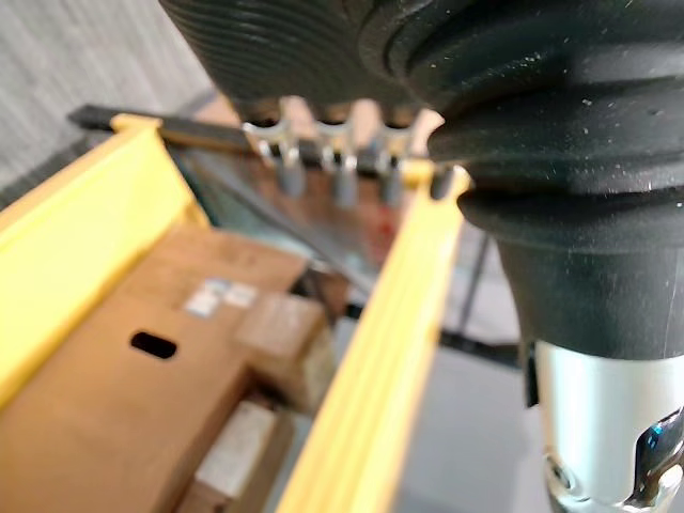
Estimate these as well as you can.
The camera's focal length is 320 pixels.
### Check: point (228,257) nearer than 13 inches to camera? (Y/N)
N

### Check: point (152,157) nearer than 42 inches to camera? (Y/N)
Y

### Check: point (336,485) nearer than 20 inches to camera? (Y/N)
Y

### Check: point (270,42) nearer than 5 inches to camera? (Y/N)
Y

### Check: point (50,369) nearer than 7.6 inches to camera? (Y/N)
N

### Check: point (184,247) nearer than 10 inches to camera? (Y/N)
N

### If you stretched a string from point (408,324) straight to point (270,42), how long would it be? No need to be exact.
It comes to 10 inches.

### At what distance from the camera does point (408,324) appear? No need to be exact.
I'd estimate 11 inches.

